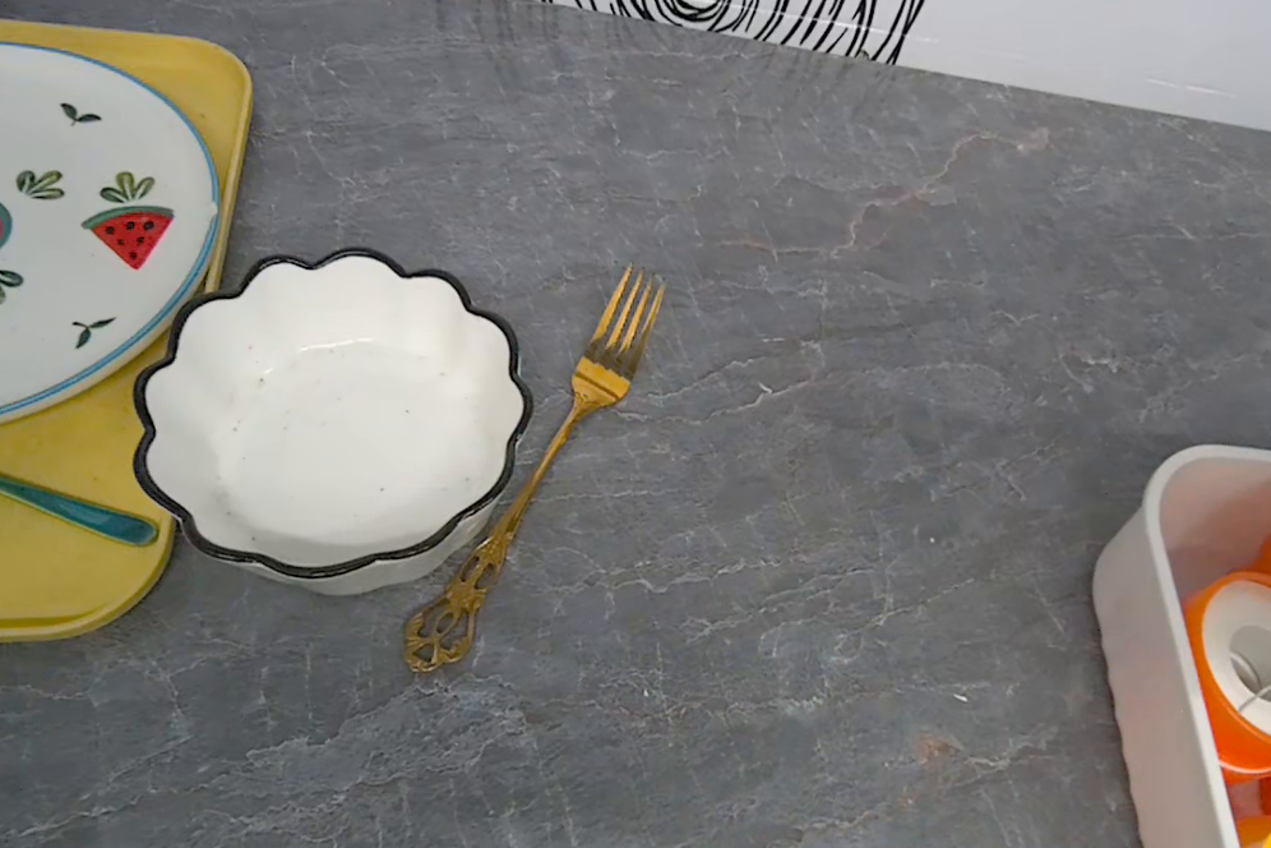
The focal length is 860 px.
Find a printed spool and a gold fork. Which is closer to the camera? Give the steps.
Printed spool: pixel (1260, 641), depth ~ 35.8 cm
Gold fork: pixel (604, 374), depth ~ 41.0 cm
Compare the depths: 35.8 < 41.0
Answer: printed spool
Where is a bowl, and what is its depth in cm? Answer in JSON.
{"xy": [332, 401], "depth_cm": 36.7}
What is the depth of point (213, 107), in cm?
43.4
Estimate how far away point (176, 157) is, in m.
0.401
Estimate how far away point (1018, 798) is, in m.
0.355
